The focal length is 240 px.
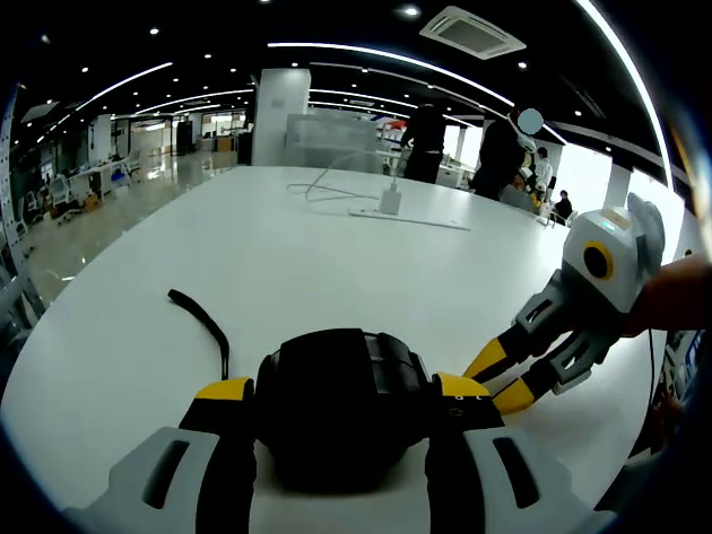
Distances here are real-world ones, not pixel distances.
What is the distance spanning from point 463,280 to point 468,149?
6.23 m

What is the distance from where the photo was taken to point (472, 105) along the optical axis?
4225 millimetres

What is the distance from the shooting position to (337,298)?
0.25 meters

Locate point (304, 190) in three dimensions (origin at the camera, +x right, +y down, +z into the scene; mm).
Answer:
(-138, -207, 608)

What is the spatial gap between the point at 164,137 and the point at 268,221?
6127 mm

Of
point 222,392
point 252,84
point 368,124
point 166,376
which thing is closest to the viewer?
point 222,392

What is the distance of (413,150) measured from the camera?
244.9 cm

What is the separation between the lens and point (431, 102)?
4712 millimetres

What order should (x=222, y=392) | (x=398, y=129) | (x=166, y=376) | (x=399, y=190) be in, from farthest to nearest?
1. (x=398, y=129)
2. (x=399, y=190)
3. (x=166, y=376)
4. (x=222, y=392)

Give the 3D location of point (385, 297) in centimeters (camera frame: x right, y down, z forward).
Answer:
(3.3, 3.4, 26.2)

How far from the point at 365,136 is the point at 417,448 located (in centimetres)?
120.8

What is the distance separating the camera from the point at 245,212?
0.42 meters

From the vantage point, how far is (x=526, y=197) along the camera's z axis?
3.757ft

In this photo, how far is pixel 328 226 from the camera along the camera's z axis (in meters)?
0.41

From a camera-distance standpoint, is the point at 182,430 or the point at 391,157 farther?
the point at 391,157

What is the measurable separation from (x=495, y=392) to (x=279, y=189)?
0.63 metres

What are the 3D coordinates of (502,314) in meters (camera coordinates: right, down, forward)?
(0.189, 0.061, 0.262)

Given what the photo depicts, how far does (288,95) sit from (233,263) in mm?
4958

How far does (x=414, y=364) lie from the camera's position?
0.10 m

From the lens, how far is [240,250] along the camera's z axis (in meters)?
0.30

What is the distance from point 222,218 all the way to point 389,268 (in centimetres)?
31.6

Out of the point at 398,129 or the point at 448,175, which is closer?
the point at 448,175

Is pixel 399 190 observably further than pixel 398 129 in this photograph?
No
